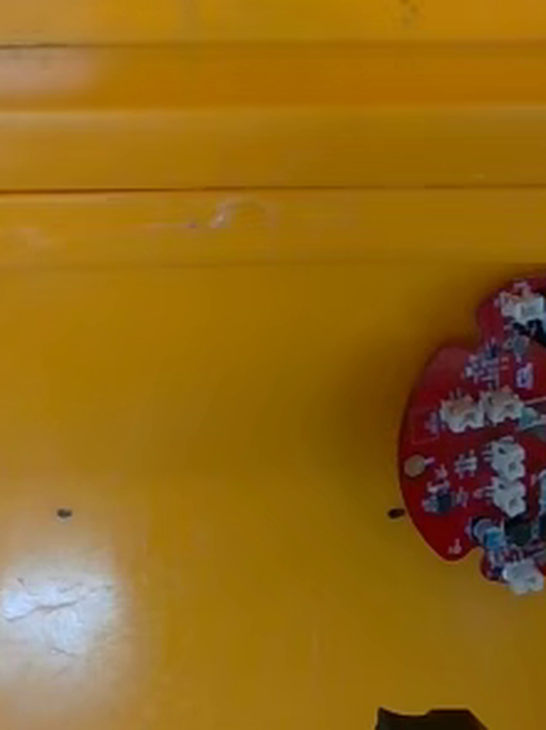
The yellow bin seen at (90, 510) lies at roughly 28 centimetres from the camera.
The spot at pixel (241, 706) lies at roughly 31 centimetres from the camera.
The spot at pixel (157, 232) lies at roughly 18 centimetres from the camera.
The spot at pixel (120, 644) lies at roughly 30 centimetres from the camera.
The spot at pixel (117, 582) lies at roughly 29 centimetres from the camera.
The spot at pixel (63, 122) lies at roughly 17 centimetres from the camera.
